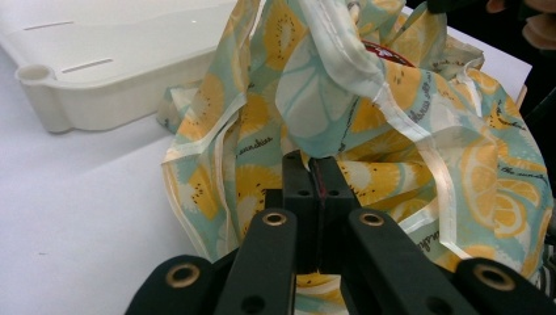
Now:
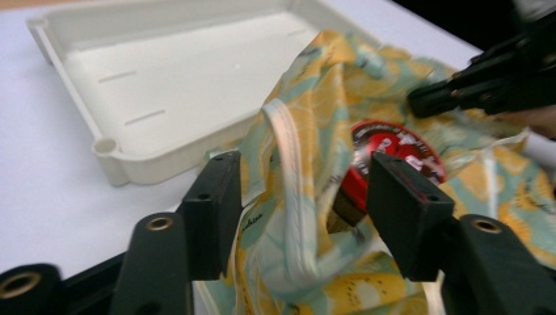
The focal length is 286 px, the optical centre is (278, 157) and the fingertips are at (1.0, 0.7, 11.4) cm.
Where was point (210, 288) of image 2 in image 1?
[189, 216]
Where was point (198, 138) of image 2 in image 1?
[157, 68]
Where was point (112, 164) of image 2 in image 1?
[45, 98]
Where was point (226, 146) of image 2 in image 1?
[189, 84]
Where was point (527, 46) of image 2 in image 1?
out of view
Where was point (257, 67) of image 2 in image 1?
[215, 22]
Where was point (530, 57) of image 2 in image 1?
out of view
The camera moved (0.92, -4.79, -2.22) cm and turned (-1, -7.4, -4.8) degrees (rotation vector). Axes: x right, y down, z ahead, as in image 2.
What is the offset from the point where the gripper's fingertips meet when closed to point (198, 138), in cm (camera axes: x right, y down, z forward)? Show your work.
In image 1: (157, 68)
Lens distortion: small
Corrected for the turn = (157, 68) rotated by (1, 7.4, 4.8) degrees = (206, 58)
Parallax in y = 58 − 138 = -80 px
Pixels from centre = 58 − 157 = -99 px
Depth = (focal length × move down − pixels from centre × move ahead) / parallax = (286 × (-4.79) − (-99) × (-2.22)) / (-80) = (-1369.94 − 219.78) / (-80) = -1589.72 / (-80) = 19.9 cm
Right of the camera = (x − centre x) × depth / focal length = (198 − 278) × 19.9 / 286 = -5.6 cm
Down from the camera = (y − centre y) × depth / focal length = (138 − 157) × 19.9 / 286 = -1.3 cm
Offset = (right, down, depth) − fingertips = (-5.6, -1.3, 19.9) − (1.0, 0.7, 11.4) = (-6.6, -2.0, 8.5) cm
Is that point where the fingertips would close? no
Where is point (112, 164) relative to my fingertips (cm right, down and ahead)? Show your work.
In image 1: (45, 98)
Lens distortion: small
Corrected for the turn = (45, 98) rotated by (1, 7.4, 4.8) degrees = (105, 82)
Parallax in y = 82 − 164 = -82 px
Pixels from centre = 82 − 157 = -75 px
Depth = (focal length × move down − pixels from centre × move ahead) / parallax = (286 × (-4.79) − (-75) × (-2.22)) / (-82) = (-1369.94 − 166.5) / (-82) = -1536.44 / (-82) = 18.7 cm
Right of the camera = (x − centre x) × depth / focal length = (112 − 278) × 18.7 / 286 = -10.9 cm
Down from the camera = (y − centre y) × depth / focal length = (164 − 157) × 18.7 / 286 = 0.5 cm
Offset = (right, down, depth) − fingertips = (-10.9, 0.5, 18.7) − (1.0, 0.7, 11.4) = (-11.9, -0.2, 7.3) cm
Is that point where the fingertips would close? no
